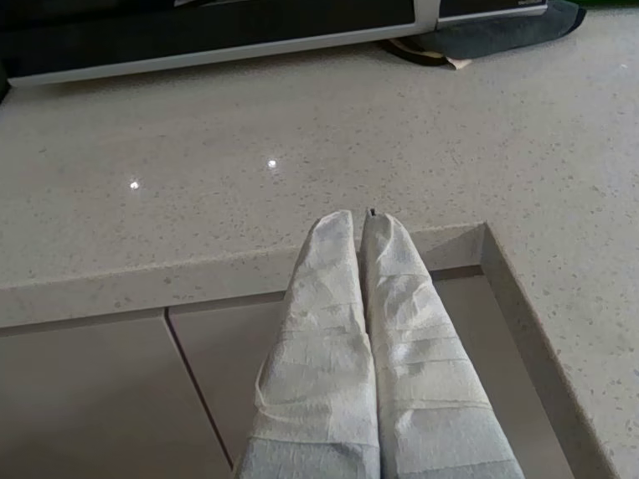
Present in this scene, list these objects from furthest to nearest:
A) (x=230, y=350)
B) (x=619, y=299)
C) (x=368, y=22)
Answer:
(x=368, y=22)
(x=230, y=350)
(x=619, y=299)

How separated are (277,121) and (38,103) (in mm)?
244

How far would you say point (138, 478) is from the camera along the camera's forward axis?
1.587 ft

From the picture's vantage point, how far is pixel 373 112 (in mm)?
446

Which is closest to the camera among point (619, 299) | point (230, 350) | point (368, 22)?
point (619, 299)

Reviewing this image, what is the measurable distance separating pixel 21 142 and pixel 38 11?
11.1 centimetres

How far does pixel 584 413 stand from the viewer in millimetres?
242

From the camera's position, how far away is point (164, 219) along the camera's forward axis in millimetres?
375

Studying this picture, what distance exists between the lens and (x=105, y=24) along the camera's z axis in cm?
44.7

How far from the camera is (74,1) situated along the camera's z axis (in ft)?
1.42

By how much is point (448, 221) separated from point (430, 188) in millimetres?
35

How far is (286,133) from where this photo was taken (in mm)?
436

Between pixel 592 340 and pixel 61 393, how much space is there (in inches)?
13.53

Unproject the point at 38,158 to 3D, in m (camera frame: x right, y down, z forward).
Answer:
(-0.237, -0.068, 0.450)

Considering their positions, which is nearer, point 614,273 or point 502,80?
point 614,273

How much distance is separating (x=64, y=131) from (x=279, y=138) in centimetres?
19.9

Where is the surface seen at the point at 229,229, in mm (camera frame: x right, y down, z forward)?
(-60, -6, 360)

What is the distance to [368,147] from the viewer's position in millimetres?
411

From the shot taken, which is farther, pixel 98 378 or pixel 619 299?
pixel 98 378

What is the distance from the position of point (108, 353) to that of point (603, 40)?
0.49 metres

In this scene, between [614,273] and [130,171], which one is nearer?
[614,273]

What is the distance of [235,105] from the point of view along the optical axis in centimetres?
47.5

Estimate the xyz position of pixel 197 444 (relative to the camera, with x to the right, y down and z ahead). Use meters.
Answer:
(-0.103, 0.173, 0.445)
